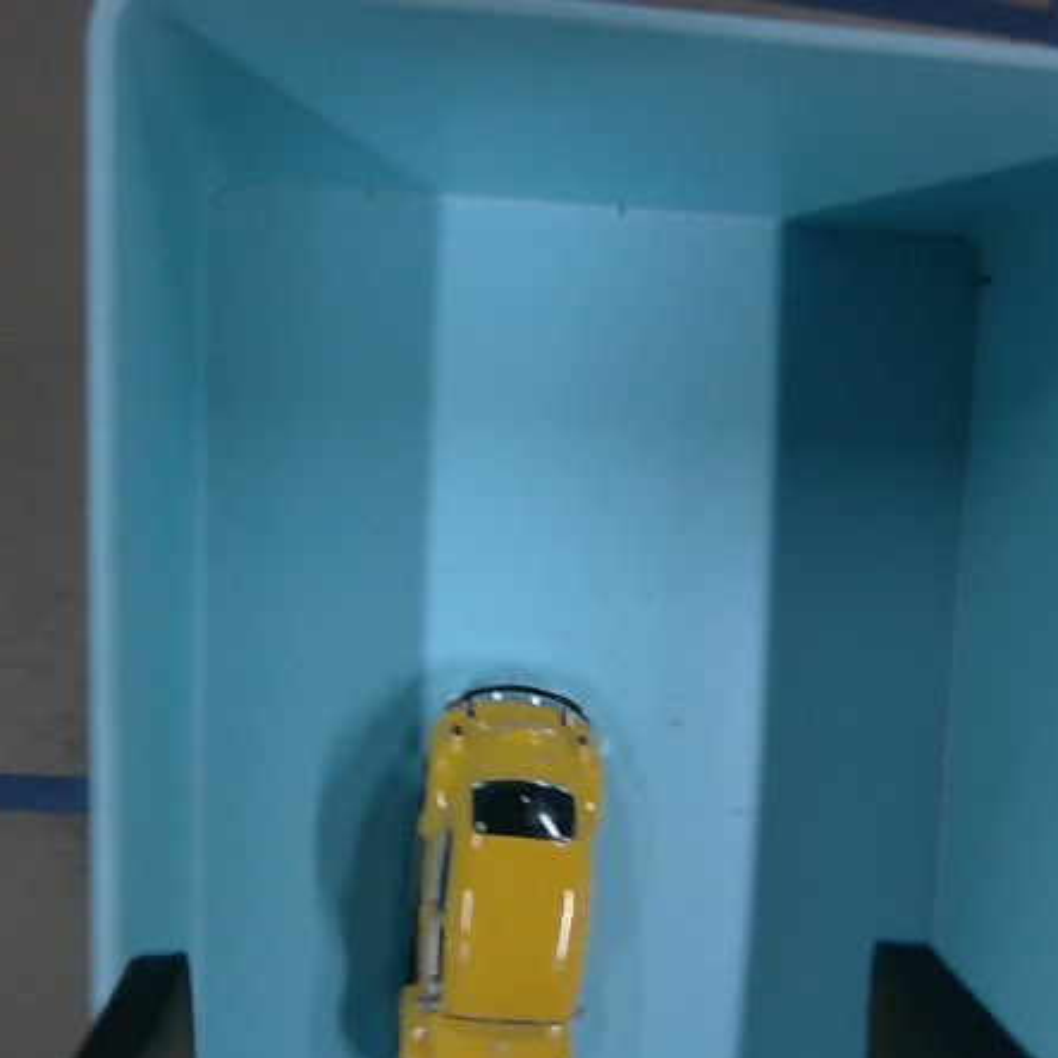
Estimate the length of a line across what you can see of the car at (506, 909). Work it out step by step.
Physical span ~ 4.3 cm
Edges: (420, 900), (591, 918)
Apparent span = sqrt((591 - 420)**2 + (918 - 900)**2) = 172 px
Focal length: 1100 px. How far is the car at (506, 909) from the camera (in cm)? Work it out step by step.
Depth = focal length * physical span / apparent span = 1100 * 4.3 / 172 = 27.5 cm
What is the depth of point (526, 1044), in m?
0.280
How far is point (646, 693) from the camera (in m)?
0.314
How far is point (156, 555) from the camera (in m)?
0.239
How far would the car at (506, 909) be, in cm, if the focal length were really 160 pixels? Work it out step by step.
Depth = focal length * physical span / apparent span = 160 * 4.3 / 172 = 4.0 cm
